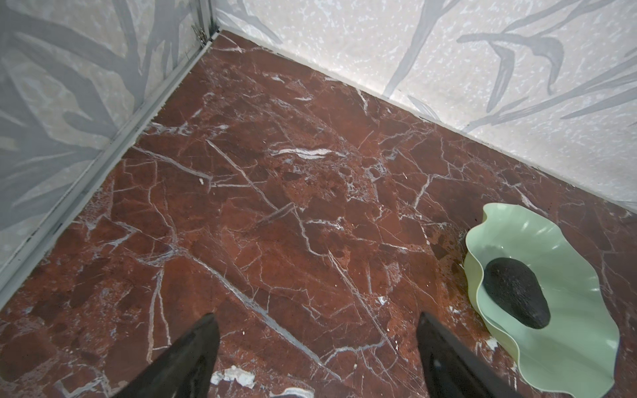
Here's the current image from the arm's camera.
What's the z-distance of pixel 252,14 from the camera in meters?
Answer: roughly 0.427 m
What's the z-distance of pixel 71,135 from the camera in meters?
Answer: roughly 0.278 m
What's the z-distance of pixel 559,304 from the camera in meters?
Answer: roughly 0.334 m
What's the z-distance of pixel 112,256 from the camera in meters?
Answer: roughly 0.240 m
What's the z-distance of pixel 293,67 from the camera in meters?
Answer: roughly 0.430 m
